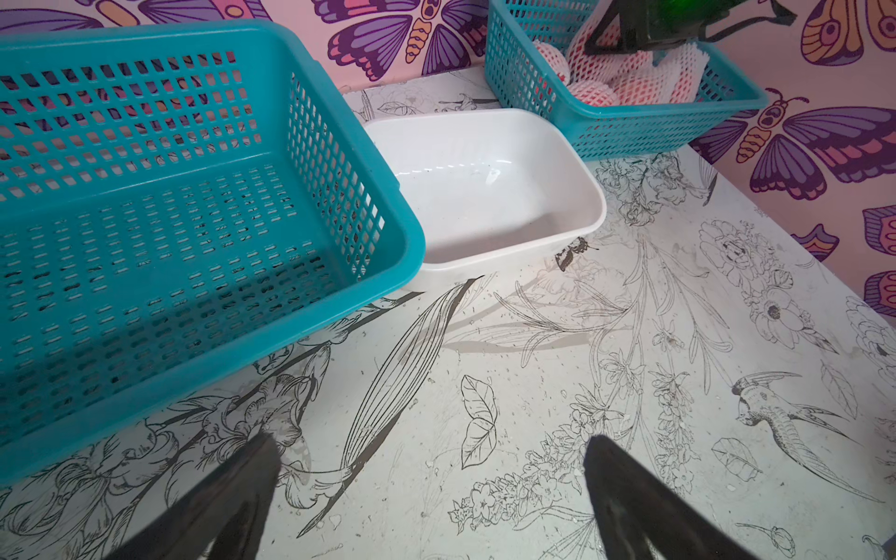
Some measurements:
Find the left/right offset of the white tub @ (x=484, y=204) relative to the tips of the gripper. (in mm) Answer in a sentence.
Relative to the jaws, the side-to-side position of the white tub @ (x=484, y=204) is 59 mm to the right.
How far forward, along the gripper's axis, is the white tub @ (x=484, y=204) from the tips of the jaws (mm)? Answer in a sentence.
In the gripper's forward direction, the gap from the tips to the white tub @ (x=484, y=204) measures 298 mm.
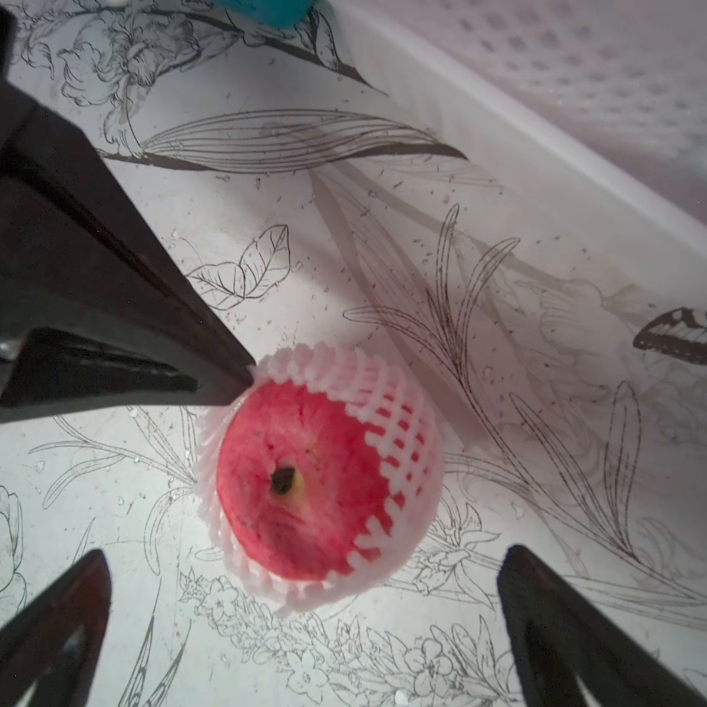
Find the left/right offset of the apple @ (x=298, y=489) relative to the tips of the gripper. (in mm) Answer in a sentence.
Relative to the jaws, the side-to-side position of the apple @ (x=298, y=489) is 2 mm to the left.
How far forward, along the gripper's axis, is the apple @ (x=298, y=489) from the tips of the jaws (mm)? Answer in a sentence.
In the gripper's forward direction, the gap from the tips to the apple @ (x=298, y=489) measures 26 mm.
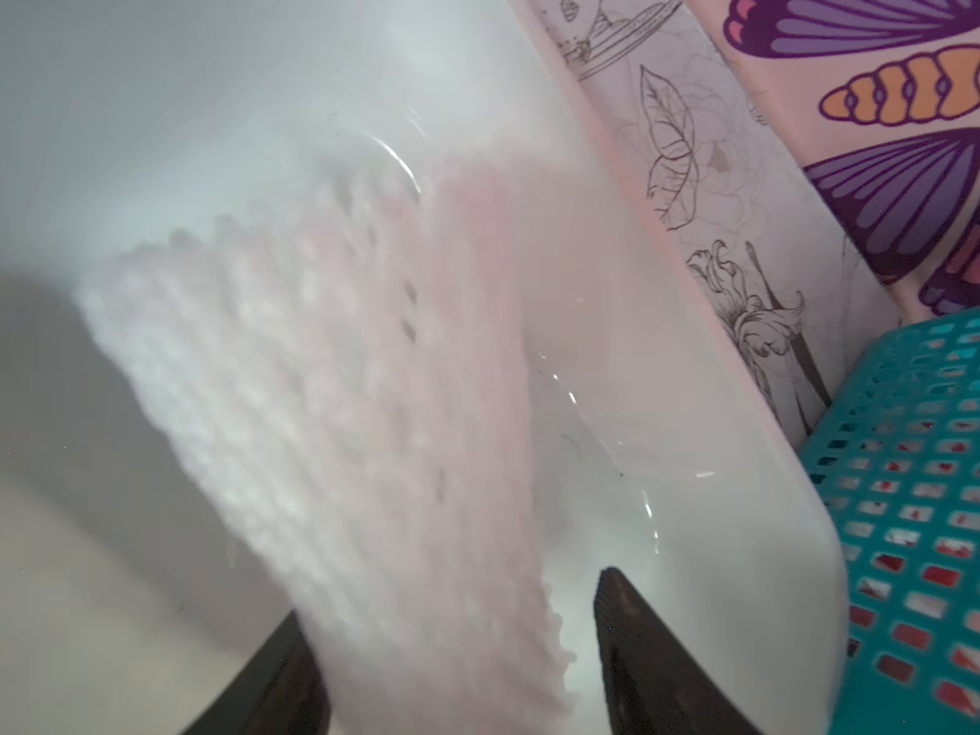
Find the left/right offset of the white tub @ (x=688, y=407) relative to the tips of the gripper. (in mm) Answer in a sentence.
Relative to the jaws, the side-to-side position of the white tub @ (x=688, y=407) is 63 mm to the right.
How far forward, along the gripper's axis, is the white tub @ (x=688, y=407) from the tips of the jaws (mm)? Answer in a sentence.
In the gripper's forward direction, the gap from the tips to the white tub @ (x=688, y=407) measures 41 mm.
